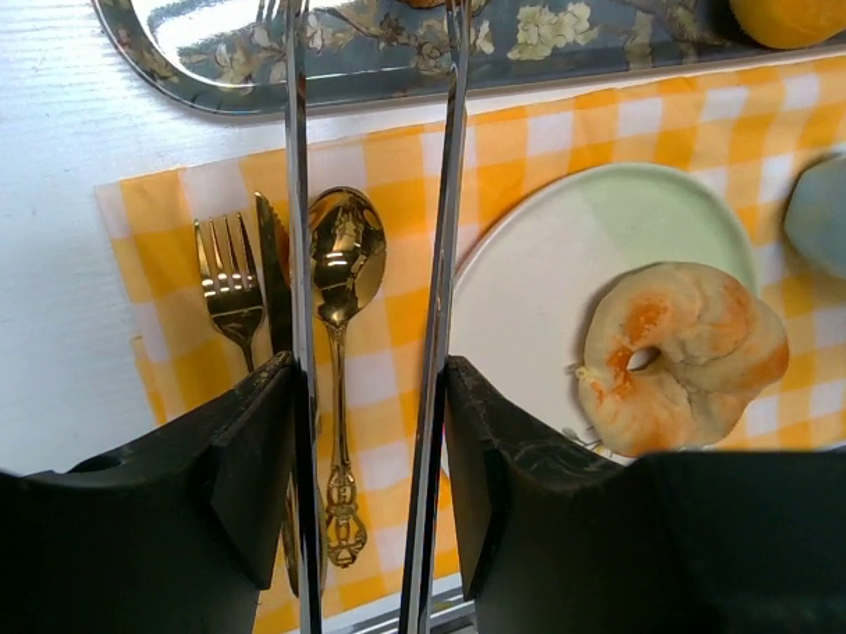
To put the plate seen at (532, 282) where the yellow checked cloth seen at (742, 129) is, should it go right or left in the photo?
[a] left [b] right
b
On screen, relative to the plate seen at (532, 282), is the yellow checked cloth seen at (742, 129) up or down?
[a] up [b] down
a
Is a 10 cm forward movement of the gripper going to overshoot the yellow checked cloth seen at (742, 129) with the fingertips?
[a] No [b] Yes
a
